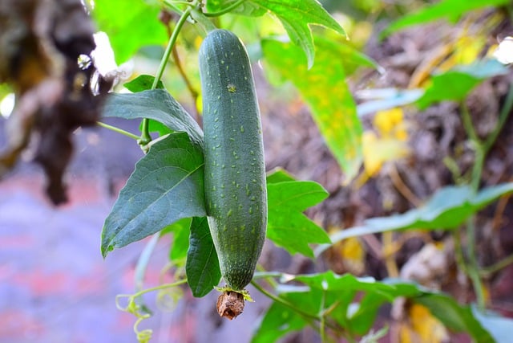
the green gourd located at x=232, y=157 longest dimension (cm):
19
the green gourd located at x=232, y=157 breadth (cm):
4
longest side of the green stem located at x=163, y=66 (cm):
12
